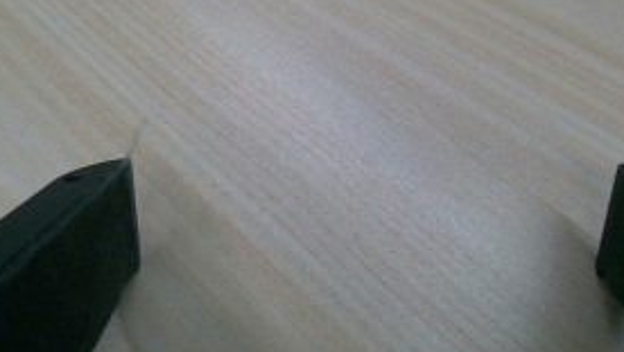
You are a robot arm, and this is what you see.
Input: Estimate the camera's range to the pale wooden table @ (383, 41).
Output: 0.122 m.
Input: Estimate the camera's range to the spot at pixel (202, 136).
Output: 0.112 m.
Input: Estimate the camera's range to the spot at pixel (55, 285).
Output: 0.065 m.
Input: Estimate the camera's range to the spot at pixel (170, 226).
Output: 0.104 m.
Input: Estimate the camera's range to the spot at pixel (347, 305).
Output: 0.097 m.
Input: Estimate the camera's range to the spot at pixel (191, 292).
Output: 0.099 m.
